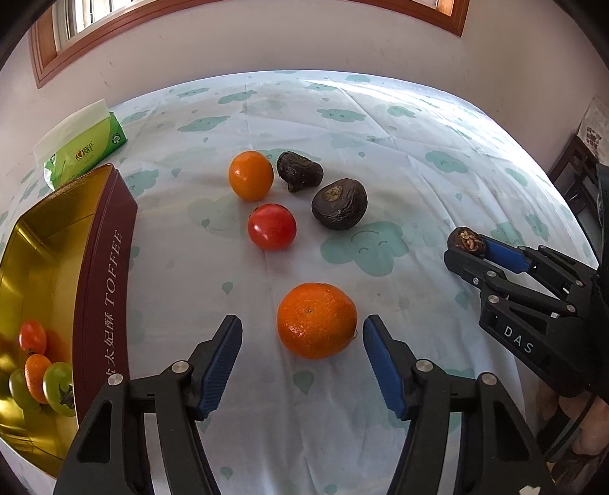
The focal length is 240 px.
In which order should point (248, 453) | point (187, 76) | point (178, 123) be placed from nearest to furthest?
point (248, 453) < point (178, 123) < point (187, 76)

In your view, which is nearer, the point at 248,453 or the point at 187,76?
the point at 248,453

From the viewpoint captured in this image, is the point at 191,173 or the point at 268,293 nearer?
the point at 268,293

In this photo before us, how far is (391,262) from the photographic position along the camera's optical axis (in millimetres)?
162

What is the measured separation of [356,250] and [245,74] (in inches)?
18.73

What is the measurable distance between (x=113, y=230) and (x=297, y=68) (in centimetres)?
71.7

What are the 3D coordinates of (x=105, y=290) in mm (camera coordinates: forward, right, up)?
(108, -124, -25)

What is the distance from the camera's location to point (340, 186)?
0.165 meters

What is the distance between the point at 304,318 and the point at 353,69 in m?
0.806

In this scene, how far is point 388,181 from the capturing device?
8.36 inches

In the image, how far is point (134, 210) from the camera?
0.173 m

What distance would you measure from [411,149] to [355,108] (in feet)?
0.388

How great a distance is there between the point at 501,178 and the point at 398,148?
18.3 centimetres

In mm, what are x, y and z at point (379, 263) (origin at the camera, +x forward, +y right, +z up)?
(161, 53, -11)

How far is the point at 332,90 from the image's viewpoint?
0.355 metres

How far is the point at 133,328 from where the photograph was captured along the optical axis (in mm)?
122

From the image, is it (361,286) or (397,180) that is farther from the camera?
(397,180)

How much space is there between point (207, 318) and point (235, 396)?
0.050 metres

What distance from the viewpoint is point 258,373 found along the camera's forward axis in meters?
0.116

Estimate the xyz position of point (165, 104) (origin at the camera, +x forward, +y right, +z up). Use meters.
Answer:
(0.327, -0.254, 0.268)

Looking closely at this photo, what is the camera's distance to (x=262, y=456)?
0.089 metres

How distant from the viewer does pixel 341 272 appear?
0.156 m

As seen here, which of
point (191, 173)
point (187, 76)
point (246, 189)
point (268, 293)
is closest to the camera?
point (268, 293)
